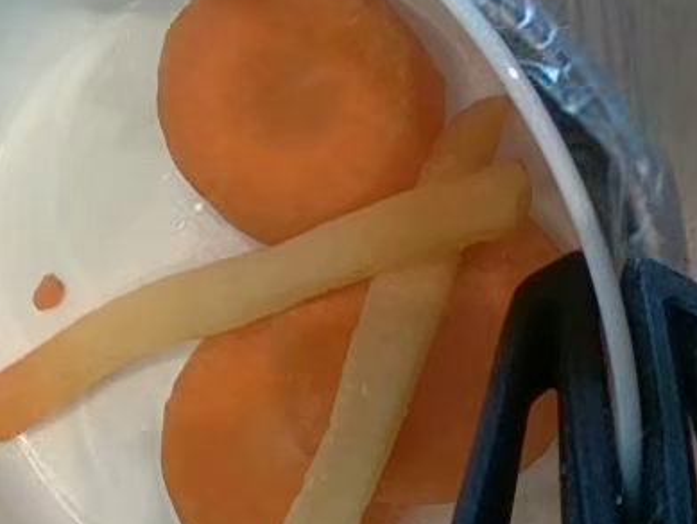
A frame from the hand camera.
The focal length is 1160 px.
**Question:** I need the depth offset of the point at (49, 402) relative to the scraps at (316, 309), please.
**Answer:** Approx. 2.5 cm

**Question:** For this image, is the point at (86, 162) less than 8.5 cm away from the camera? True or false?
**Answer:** False

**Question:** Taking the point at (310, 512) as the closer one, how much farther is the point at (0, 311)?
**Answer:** Approx. 3.8 cm

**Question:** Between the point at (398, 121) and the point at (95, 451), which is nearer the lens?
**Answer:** The point at (398, 121)

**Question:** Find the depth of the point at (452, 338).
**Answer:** Approx. 13.7 cm

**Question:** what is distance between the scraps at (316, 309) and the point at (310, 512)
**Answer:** Approx. 2.5 cm

